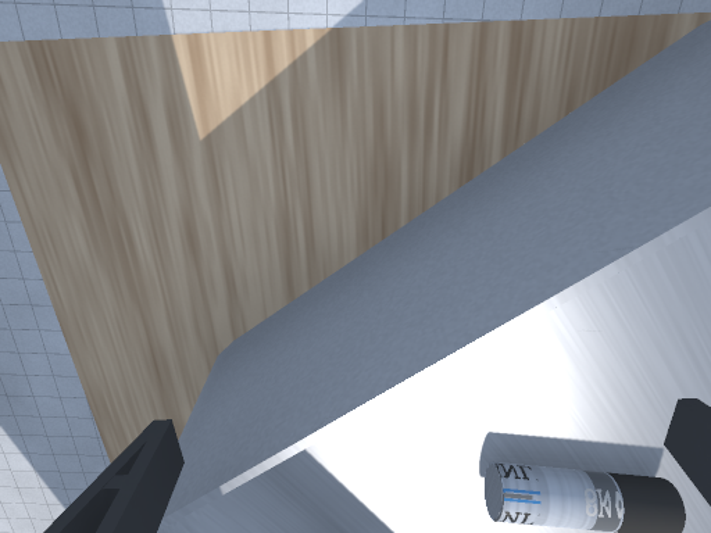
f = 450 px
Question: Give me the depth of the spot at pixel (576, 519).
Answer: 16.8 centimetres.

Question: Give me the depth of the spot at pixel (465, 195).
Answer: 13.2 centimetres.

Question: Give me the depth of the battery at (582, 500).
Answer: 16.8 centimetres.

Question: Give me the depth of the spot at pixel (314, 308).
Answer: 13.8 centimetres.

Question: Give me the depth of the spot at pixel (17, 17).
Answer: 12.1 centimetres.

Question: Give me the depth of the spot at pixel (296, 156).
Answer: 13.6 centimetres.

